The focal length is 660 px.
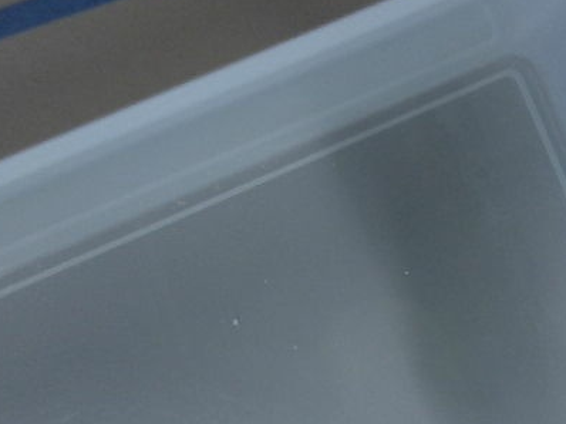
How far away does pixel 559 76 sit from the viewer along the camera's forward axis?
0.23 meters

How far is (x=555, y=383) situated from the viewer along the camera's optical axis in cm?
23.1

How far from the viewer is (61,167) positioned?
0.436 feet

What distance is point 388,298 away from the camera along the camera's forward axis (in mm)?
232

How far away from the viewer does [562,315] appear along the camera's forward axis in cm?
23.2

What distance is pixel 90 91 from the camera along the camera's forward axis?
23.4cm

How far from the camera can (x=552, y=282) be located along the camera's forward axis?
0.23 m

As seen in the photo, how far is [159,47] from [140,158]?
0.04m

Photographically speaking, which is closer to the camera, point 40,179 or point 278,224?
point 40,179

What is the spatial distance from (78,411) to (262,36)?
0.471ft

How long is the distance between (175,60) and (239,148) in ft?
0.12

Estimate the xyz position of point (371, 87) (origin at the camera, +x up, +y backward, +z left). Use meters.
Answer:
(0.044, -0.232, -0.031)

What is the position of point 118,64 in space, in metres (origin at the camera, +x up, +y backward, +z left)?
(0.050, -0.234, 0.056)

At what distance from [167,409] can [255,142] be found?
97 millimetres

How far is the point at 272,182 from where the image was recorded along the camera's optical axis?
0.23m

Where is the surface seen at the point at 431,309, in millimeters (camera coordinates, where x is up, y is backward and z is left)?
(-35, -232, -53)

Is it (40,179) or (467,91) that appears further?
(467,91)

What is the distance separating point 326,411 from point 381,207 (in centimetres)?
7.5

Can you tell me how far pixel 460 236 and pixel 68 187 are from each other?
13.6 cm

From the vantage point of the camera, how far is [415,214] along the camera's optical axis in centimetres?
23.3
